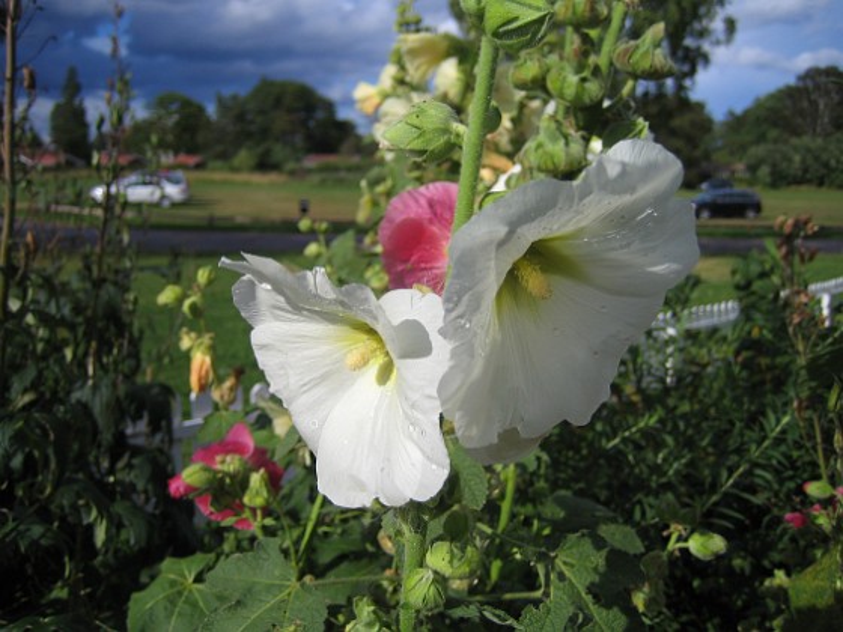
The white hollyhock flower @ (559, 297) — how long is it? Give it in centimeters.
11.1cm
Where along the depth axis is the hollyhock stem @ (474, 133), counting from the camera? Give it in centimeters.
41.7cm
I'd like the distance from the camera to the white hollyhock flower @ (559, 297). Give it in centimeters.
41.8cm
